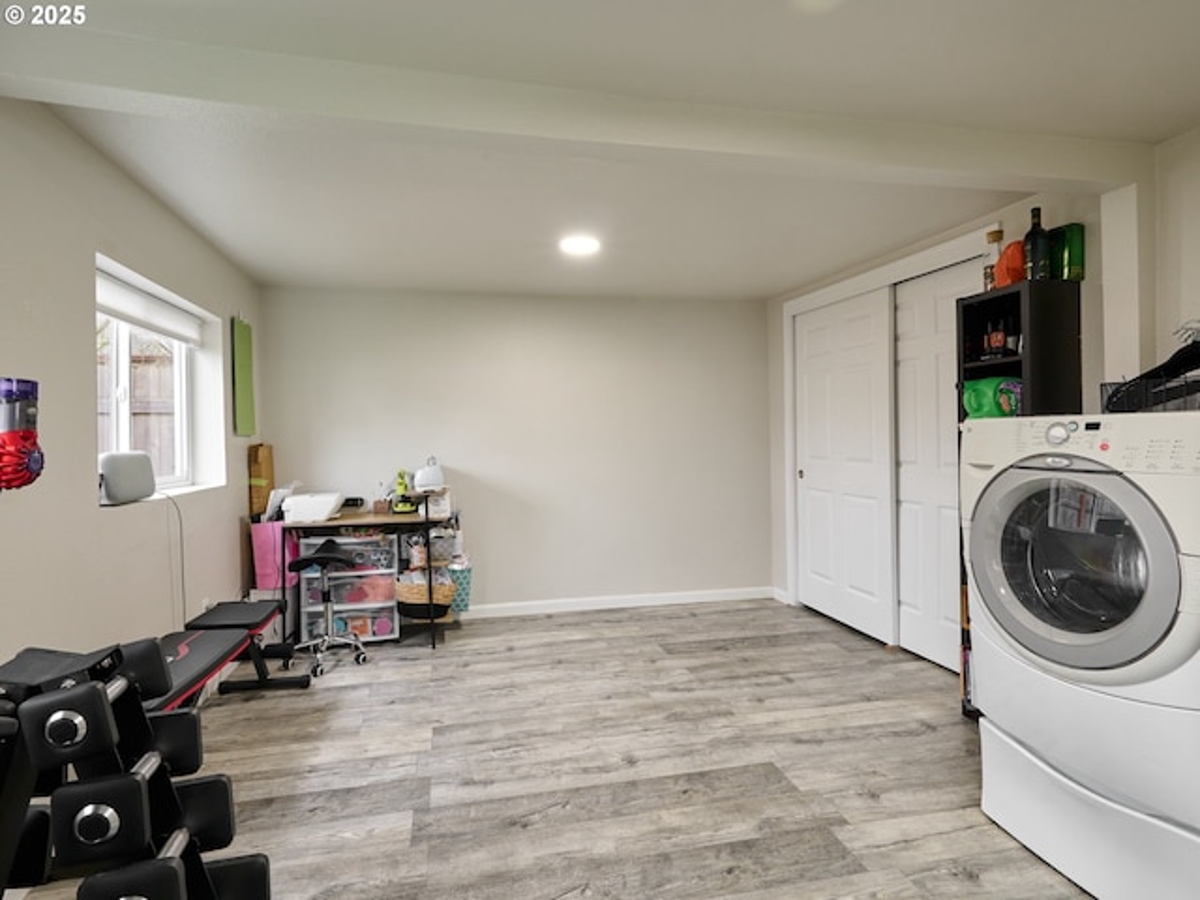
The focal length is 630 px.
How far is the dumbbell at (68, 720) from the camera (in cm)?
103.9
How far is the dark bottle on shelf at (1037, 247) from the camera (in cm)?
247.7
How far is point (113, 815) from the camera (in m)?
1.03
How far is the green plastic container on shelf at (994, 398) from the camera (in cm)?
251.6
